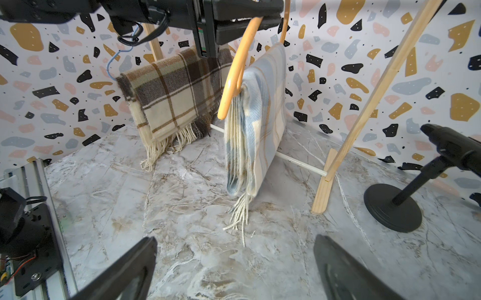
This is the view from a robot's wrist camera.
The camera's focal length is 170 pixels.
Query: distance left right from fingers to the brown plaid scarf at (171, 93)?
Result: left by 18 cm
Query: Along the gripper's pointing direction, how far is the fingertip plane from the brown plaid scarf at (171, 93)?
Result: roughly 41 cm
